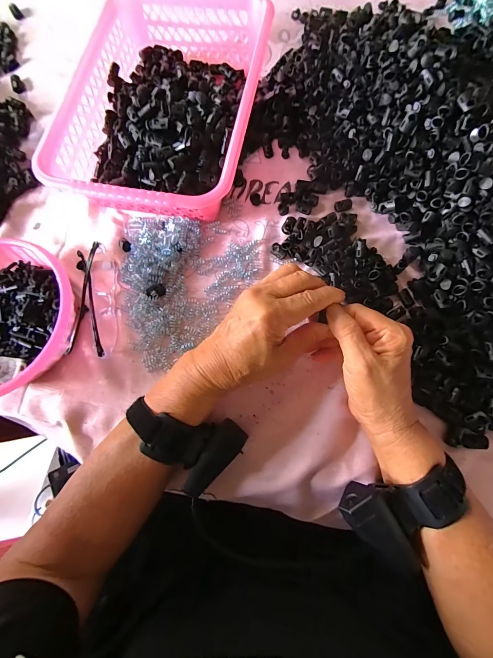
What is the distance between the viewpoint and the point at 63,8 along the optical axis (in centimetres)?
48.4

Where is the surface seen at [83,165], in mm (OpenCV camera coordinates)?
(-199, -201, 365)

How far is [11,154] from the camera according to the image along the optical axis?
406 mm

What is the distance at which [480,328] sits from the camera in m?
0.271

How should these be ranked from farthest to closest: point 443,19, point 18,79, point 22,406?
point 18,79, point 443,19, point 22,406

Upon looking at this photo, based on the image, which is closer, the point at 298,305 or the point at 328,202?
the point at 298,305

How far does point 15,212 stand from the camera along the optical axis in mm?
393

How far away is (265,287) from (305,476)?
0.616 feet

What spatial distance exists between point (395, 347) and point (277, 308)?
10.3 centimetres

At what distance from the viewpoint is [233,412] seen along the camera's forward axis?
1.015 feet

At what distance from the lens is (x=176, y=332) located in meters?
0.333

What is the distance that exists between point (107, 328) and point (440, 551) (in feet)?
1.228

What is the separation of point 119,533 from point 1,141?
1.655 ft

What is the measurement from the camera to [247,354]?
240 millimetres

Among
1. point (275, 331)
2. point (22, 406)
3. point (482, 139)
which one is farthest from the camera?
point (22, 406)

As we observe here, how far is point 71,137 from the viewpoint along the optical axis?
34.7cm

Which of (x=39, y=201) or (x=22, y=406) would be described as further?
(x=39, y=201)

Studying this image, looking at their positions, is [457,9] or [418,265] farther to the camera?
[457,9]

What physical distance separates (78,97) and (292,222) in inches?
11.51

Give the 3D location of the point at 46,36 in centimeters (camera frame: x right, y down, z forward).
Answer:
(-31.8, -46.7, 47.1)

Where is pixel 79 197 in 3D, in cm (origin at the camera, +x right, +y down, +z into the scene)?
(-21.4, -17.0, 38.4)

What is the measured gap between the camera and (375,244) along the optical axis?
33.4cm

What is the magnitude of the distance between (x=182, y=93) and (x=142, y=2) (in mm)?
145
